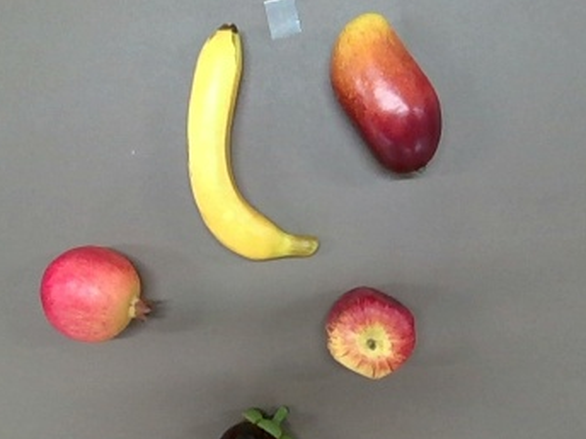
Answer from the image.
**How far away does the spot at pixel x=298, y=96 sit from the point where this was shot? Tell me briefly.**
The spot at pixel x=298, y=96 sits about 54 centimeters away.

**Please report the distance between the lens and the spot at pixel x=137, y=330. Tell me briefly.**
It's 57 centimeters away.

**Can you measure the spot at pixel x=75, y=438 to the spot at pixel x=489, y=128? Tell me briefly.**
Around 45 centimeters.

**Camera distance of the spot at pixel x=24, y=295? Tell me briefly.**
I'd say 57 centimeters.

